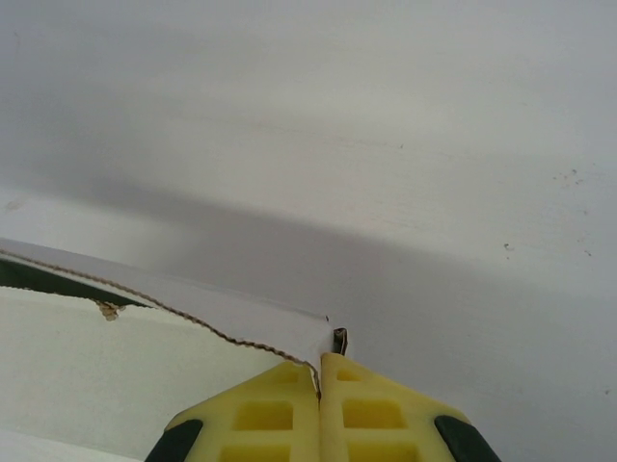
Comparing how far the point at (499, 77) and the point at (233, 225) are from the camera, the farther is the point at (499, 77).
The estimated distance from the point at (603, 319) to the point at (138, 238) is 0.269 m.
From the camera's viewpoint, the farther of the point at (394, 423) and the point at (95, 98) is the point at (95, 98).
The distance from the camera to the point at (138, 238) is 0.244 m.
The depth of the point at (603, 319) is 0.189 m.
